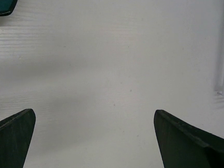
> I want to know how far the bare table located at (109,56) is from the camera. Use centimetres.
31.7 centimetres
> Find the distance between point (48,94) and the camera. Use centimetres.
27.4 centimetres
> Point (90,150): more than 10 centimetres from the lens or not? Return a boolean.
True
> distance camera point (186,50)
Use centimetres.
40.9 centimetres
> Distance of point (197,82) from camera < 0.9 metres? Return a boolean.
True
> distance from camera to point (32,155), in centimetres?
27.2 centimetres
